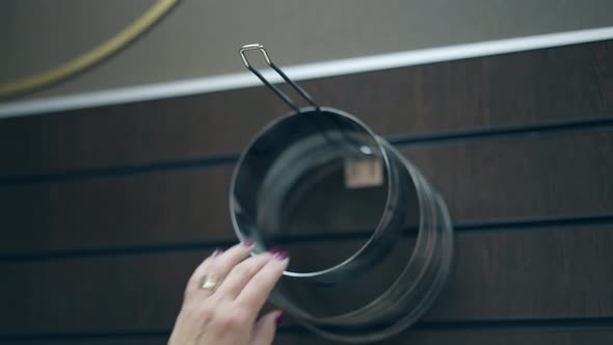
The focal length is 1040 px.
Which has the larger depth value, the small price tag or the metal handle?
the small price tag
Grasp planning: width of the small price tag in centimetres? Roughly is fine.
about 4 centimeters
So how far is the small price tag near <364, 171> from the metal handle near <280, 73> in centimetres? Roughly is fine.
about 18 centimeters
